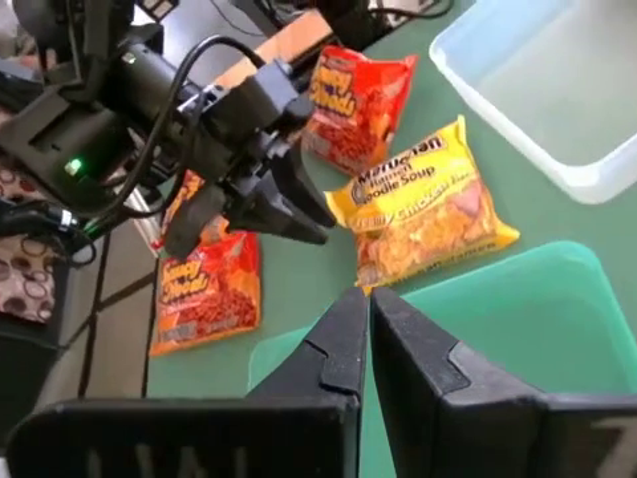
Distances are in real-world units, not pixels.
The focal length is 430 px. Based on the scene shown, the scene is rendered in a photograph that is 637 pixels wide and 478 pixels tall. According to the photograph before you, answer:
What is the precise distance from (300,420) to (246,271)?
0.427m

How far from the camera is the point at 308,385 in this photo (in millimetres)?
61

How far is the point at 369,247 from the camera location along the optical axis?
1.183 ft

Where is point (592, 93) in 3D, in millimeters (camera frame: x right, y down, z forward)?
(219, -116, 335)

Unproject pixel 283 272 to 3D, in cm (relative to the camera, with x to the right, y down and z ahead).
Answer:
(-3.7, 3.6, 45.9)

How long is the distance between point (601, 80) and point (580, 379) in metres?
0.234

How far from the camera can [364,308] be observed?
91 millimetres

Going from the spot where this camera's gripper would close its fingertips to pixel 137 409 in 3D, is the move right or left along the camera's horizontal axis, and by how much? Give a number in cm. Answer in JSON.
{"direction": "left", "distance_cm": 2.8}

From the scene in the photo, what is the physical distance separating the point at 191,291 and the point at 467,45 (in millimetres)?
366

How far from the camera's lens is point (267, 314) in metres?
0.448

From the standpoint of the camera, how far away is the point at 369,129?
41.5 centimetres

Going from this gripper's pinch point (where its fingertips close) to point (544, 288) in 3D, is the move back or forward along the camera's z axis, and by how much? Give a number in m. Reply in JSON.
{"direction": "forward", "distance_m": 0.166}

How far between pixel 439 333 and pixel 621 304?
260 millimetres

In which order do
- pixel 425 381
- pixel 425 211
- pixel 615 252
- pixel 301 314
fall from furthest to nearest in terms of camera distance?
pixel 301 314
pixel 425 211
pixel 615 252
pixel 425 381

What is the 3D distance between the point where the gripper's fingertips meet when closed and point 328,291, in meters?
0.308

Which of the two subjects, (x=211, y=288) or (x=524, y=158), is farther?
(x=211, y=288)

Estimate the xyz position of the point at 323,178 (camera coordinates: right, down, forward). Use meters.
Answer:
(0.005, -0.067, 0.480)

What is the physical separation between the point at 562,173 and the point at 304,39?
433mm

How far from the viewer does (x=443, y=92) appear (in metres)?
0.429

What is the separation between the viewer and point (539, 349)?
0.939ft

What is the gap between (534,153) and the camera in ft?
0.982

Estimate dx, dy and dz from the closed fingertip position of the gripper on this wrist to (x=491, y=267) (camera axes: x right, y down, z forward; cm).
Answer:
(9.3, -0.1, 15.4)

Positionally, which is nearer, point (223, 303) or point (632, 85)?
point (632, 85)

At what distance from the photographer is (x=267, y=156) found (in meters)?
0.342

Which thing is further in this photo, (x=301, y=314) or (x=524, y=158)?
(x=301, y=314)

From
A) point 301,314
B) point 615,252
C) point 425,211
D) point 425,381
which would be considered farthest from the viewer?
point 301,314

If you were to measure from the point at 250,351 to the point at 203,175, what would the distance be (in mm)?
198
